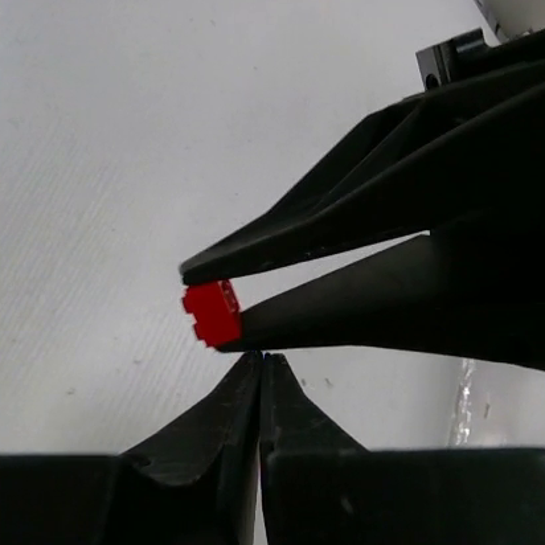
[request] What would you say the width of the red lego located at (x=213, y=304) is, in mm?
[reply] 12 millimetres.
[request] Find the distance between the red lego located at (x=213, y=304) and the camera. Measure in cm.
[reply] 13.4 centimetres.
